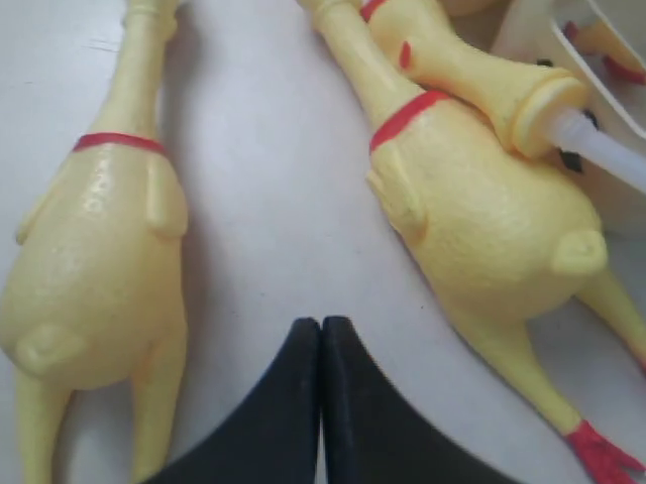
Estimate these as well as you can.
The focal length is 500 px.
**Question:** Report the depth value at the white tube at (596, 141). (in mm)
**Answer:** 210 millimeters.

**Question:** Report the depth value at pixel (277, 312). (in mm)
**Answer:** 283 millimeters.

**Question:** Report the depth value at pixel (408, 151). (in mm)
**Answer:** 253 millimeters.

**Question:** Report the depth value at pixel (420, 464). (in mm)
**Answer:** 61 millimeters.

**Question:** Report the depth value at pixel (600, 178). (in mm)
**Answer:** 249 millimeters.

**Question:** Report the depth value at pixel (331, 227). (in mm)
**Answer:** 297 millimeters.

